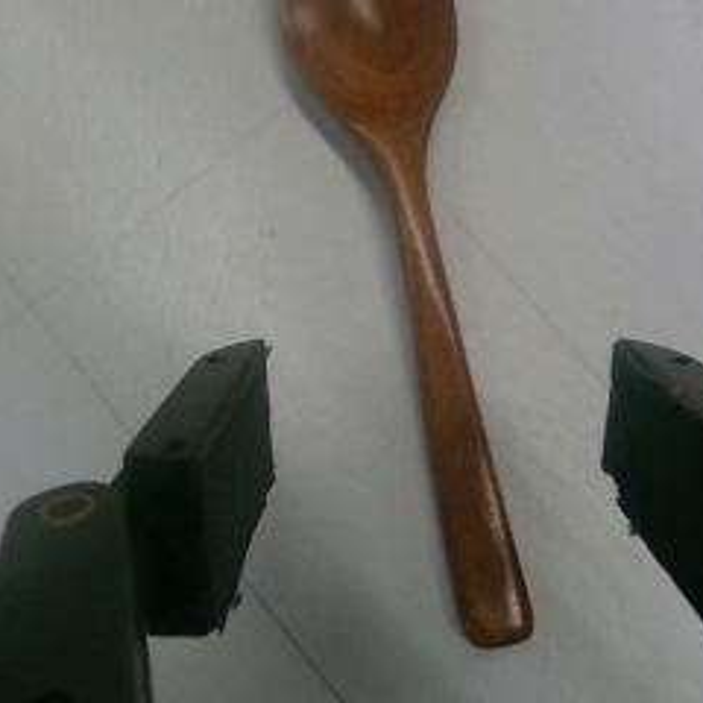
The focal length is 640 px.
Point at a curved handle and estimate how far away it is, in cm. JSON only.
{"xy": [490, 581], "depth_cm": 14.0}
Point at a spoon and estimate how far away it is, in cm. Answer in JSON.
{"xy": [373, 48], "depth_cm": 14.7}
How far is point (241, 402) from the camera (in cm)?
8.6
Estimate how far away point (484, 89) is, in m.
0.16
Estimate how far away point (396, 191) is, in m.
0.15
